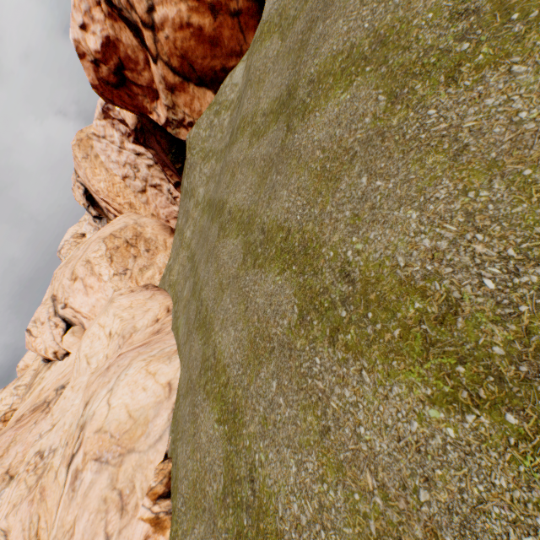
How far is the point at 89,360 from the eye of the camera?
1681 centimetres

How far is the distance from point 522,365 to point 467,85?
2.65 meters

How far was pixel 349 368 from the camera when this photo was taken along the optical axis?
2.92m

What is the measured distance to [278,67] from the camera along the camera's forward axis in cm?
796

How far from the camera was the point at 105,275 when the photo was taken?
25391 millimetres

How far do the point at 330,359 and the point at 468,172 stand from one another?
233 cm

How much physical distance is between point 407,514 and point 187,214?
21.7m

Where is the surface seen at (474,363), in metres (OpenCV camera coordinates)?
(1.56, 0.71, 2.06)

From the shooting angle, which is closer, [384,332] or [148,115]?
[384,332]

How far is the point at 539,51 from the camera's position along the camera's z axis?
2.26 metres

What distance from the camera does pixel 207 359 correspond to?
22.1 ft

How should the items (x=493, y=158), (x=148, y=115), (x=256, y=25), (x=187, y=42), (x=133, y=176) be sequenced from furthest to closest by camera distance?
(x=133, y=176) → (x=148, y=115) → (x=187, y=42) → (x=256, y=25) → (x=493, y=158)

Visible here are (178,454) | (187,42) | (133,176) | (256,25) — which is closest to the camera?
(178,454)

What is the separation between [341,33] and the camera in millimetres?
4801

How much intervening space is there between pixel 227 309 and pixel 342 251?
3747 millimetres

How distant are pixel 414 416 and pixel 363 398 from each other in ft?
1.67

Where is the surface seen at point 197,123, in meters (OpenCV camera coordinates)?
(-5.69, -11.41, 21.05)

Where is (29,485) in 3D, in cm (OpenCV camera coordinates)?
(-1019, 912, 1142)

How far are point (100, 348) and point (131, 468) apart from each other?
10263mm

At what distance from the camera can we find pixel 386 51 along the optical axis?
3762 mm

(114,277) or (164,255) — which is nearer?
(114,277)

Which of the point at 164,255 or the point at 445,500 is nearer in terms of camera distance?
the point at 445,500

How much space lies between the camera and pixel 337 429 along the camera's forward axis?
2799 millimetres
